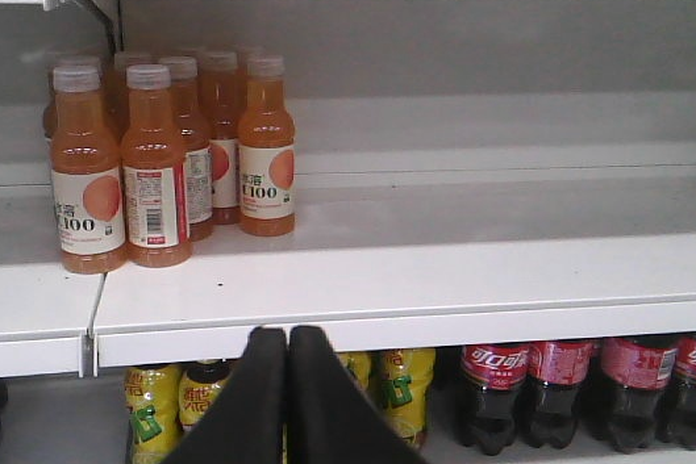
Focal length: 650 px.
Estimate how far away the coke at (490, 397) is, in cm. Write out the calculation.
Real size ≈ 6.7 cm
Endpoints: (458, 395), (514, 400)
Size in the image = √((514 − 458)² + (400 − 395)²) = 56 px
Depth = focal length × real size ÷ size in the image = 650 × 6.7 ÷ 56 = 77.8 cm
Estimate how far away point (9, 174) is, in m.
0.835
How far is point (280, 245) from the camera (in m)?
0.716
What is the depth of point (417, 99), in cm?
87.5
